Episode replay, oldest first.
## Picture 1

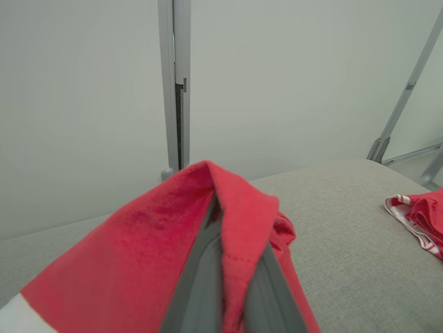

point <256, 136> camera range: 78.8 cm
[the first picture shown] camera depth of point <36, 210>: 61.8 cm
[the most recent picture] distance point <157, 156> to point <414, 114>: 126.0 cm
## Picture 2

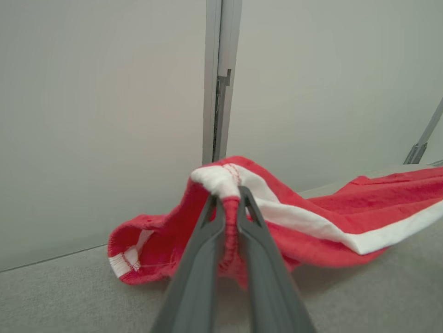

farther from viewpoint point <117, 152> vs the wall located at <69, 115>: point <117, 152>
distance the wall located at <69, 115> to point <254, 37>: 38.6 cm
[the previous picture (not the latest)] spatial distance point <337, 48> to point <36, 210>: 100.8 cm
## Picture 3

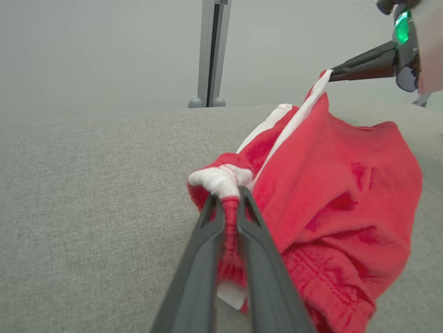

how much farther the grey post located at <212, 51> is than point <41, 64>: 11.9 cm
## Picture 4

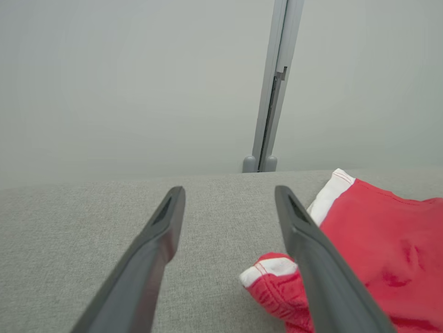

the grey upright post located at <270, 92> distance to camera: 63.2 cm
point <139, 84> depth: 56.8 cm
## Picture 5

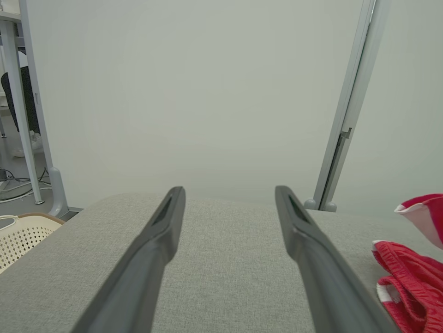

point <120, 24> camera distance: 67.8 cm
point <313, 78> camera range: 65.7 cm
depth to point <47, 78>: 76.6 cm
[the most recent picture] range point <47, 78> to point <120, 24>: 31.5 cm
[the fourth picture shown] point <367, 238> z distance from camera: 19.6 cm
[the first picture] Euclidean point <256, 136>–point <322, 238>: 50.1 cm
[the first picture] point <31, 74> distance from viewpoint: 46.4 cm
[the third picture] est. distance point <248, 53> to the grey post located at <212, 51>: 9.9 cm
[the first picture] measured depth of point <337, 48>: 71.8 cm
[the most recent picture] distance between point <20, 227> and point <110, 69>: 59.6 cm
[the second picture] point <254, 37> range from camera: 47.7 cm
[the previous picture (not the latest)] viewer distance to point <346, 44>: 58.8 cm
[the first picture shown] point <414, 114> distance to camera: 108.4 cm
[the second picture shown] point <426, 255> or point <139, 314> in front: point <139, 314>
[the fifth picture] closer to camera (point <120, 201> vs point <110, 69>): point <120, 201>
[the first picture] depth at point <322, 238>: 33.7 cm
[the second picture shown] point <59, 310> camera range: 19.6 cm
